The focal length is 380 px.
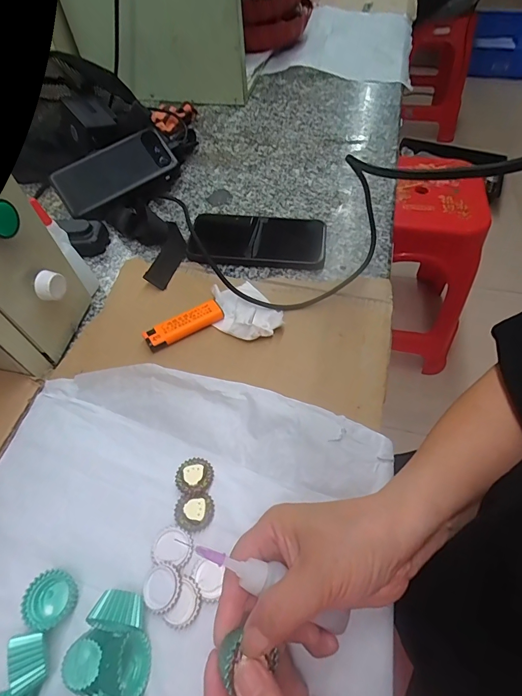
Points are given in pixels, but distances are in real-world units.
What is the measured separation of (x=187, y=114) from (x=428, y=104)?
6.349ft

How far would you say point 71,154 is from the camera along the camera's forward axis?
0.557 metres

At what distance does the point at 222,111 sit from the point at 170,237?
0.366 metres

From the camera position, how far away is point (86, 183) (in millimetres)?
503

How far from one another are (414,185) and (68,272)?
85.8cm

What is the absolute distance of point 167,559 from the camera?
26.7 centimetres

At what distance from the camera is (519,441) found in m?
0.250

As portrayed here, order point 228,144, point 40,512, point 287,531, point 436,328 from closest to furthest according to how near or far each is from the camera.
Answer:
point 287,531 → point 40,512 → point 228,144 → point 436,328

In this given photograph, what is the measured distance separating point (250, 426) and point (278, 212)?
1.022 ft

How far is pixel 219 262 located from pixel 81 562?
320 millimetres

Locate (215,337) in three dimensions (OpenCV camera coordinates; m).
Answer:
(-0.045, -0.010, 0.379)

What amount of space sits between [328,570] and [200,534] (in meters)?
0.112

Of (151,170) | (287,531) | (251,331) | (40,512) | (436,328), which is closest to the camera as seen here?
(287,531)

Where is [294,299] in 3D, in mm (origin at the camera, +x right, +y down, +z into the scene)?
(36, -52, 408)

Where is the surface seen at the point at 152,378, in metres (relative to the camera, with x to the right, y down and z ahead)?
(-0.095, 0.027, 0.334)

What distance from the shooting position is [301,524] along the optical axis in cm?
22.4

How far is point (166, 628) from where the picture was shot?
24.7 centimetres

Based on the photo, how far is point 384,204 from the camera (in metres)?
0.507

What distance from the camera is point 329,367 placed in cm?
35.6

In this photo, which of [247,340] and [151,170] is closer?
[247,340]

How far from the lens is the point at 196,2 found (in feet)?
1.893

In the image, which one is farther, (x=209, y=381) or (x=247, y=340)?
(x=247, y=340)

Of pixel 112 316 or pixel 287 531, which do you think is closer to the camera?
pixel 287 531
